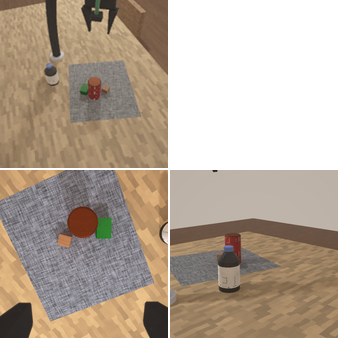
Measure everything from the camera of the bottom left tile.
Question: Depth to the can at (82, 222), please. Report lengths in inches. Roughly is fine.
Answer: 13 inches

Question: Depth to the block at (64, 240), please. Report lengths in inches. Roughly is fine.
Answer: 17 inches

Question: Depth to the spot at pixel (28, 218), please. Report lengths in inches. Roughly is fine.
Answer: 17 inches

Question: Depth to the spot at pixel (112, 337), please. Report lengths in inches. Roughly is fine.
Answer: 20 inches

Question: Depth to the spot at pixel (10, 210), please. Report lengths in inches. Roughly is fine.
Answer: 17 inches

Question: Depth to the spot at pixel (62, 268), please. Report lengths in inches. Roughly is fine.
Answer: 18 inches

